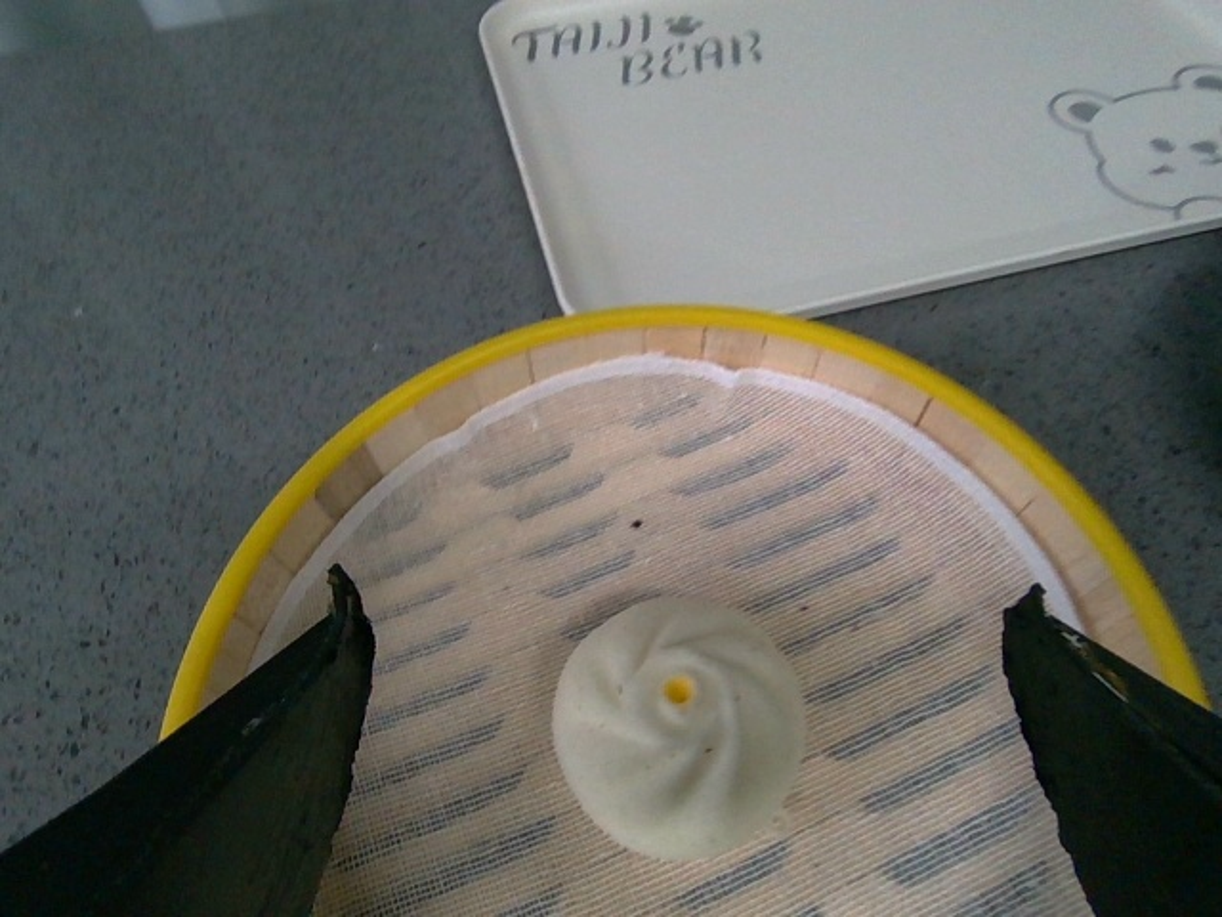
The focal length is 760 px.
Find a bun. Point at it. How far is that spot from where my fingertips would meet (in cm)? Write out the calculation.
Where the fingertips would meet: pixel (677, 631), depth ≈ 10.2 cm
Bun: pixel (678, 723), depth ≈ 15.8 cm
Forward = object depth - fingertip depth = 15.8 - 10.2 = 5.6 cm
Right of the fingertips ≈ 0.5 cm
Down from the fingertips ≈ 3.1 cm
Total distance = √(forward² + right² + down²) = √(5.6² + 0.5² + 3.1²) = 6.4 cm
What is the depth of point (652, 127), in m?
0.375
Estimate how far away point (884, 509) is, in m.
0.218
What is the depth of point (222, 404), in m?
0.290
